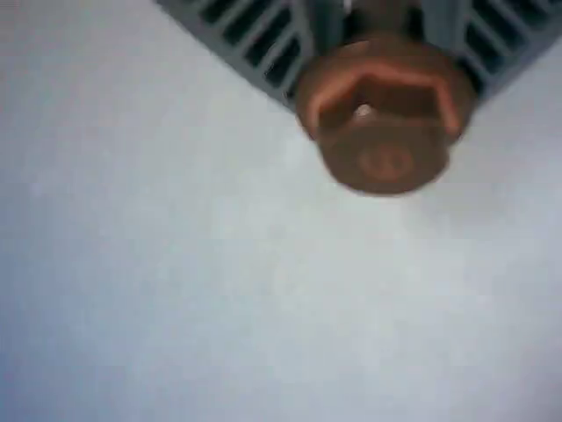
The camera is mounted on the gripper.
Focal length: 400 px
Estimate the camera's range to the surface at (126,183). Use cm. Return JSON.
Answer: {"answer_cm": 16.3}
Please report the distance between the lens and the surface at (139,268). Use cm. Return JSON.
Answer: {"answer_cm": 18.2}
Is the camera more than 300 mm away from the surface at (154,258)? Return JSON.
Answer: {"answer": false}
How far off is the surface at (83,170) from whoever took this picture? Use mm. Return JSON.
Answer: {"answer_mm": 160}
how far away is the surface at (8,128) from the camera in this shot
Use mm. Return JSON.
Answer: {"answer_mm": 151}
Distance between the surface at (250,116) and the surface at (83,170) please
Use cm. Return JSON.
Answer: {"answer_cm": 7.1}
